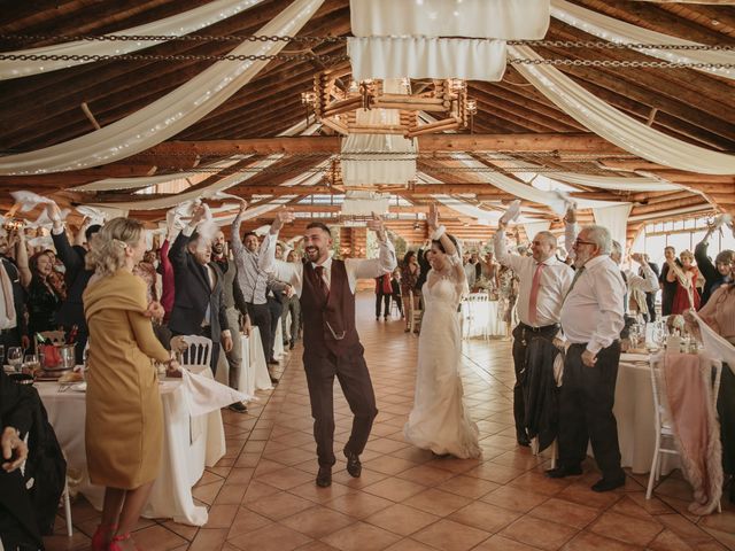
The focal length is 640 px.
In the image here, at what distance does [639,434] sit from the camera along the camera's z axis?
12.9ft

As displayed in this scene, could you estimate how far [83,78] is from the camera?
237 inches

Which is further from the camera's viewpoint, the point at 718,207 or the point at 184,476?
the point at 718,207

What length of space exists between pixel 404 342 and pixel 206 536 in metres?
7.25

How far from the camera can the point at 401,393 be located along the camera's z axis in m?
6.21

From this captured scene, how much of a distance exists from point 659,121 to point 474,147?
7.77 feet

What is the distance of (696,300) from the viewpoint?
7.84 meters

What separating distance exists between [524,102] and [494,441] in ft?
20.0

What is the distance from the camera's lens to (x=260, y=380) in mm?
6316

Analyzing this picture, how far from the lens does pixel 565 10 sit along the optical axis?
4133 millimetres

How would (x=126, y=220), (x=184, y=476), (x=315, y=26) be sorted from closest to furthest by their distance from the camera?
(x=126, y=220) → (x=184, y=476) → (x=315, y=26)

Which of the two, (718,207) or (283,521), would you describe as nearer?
(283,521)

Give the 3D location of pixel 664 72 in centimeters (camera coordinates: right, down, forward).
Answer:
(304, -207, 650)

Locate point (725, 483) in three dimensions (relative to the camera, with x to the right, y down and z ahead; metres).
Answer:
(2.03, 1.18, 3.60)

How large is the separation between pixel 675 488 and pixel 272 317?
507 cm

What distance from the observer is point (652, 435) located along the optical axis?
3.89m

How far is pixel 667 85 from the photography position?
6.80 meters

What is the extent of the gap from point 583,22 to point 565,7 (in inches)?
7.1

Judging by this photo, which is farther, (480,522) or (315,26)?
(315,26)

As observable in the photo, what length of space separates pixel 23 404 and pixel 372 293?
79.9 feet

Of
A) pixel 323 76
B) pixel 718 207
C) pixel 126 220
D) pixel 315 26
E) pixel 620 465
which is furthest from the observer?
pixel 718 207

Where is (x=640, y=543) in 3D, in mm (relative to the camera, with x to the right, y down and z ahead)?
(1274, 1253, 2969)

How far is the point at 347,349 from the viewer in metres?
3.67
